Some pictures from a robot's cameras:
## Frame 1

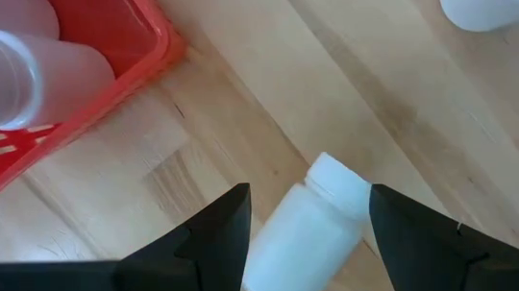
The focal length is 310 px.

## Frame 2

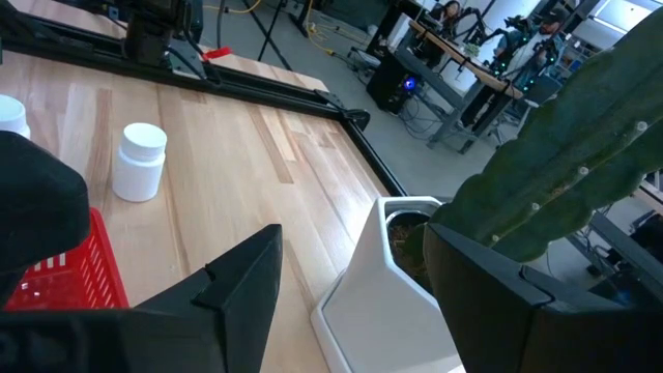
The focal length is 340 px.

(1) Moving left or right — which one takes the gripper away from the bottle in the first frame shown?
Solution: right
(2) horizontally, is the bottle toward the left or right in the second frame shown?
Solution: left
